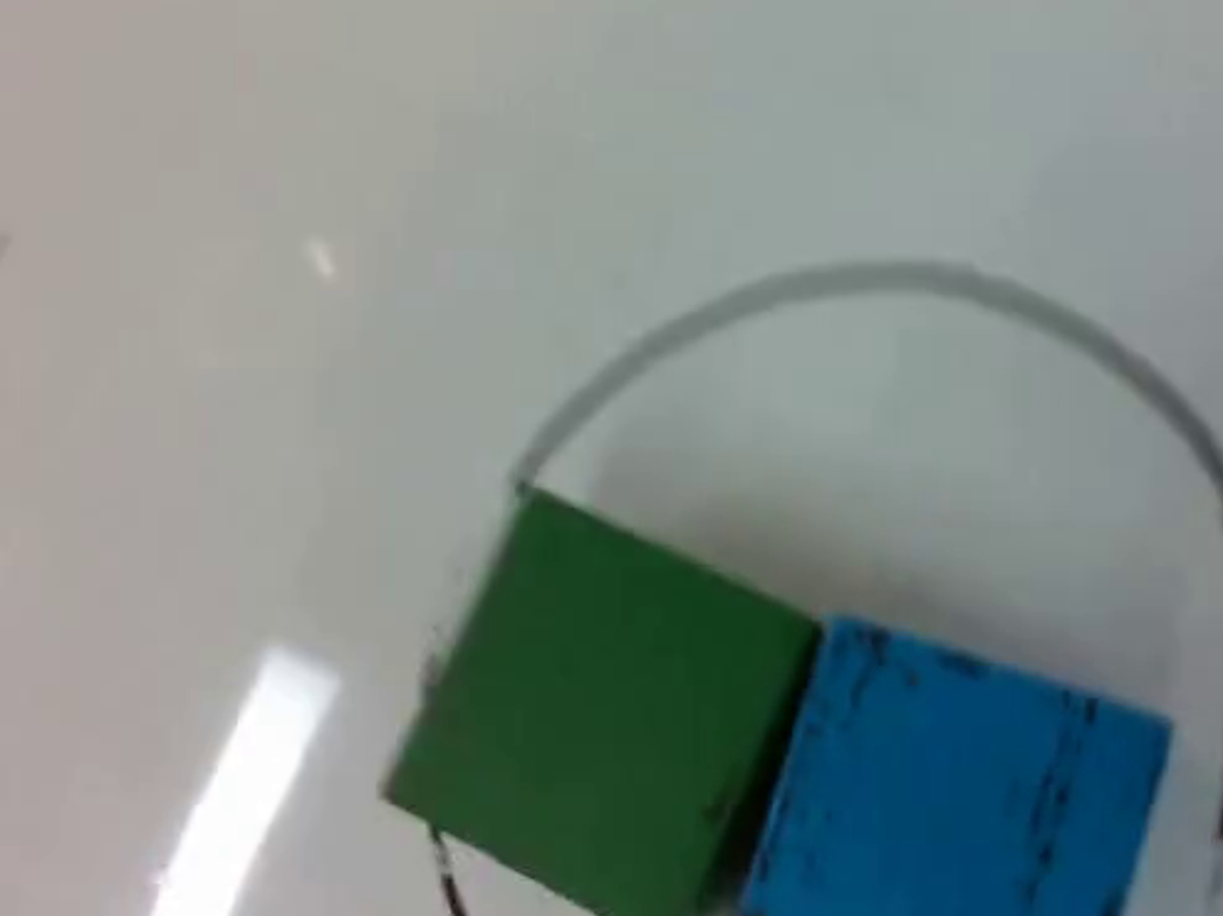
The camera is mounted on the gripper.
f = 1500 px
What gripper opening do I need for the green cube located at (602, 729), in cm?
approximately 5.0cm

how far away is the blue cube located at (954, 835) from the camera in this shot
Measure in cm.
approximately 20.2cm

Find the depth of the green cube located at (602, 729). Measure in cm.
approximately 21.4cm

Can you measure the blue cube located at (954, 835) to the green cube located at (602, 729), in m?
approximately 0.051m

